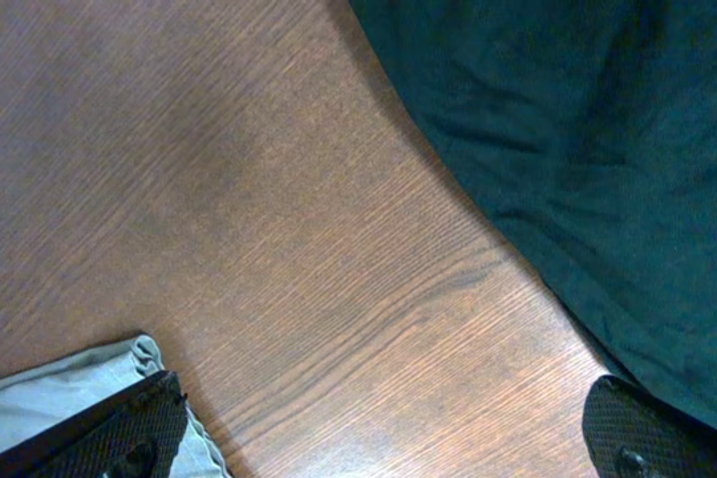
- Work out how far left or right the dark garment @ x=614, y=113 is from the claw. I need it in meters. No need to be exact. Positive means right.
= 0.13
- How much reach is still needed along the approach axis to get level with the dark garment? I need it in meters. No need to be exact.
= 0.17
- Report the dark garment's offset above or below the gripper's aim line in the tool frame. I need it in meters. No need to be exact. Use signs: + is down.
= -0.04
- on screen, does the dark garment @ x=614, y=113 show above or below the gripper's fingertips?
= above
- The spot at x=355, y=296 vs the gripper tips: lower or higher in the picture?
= higher
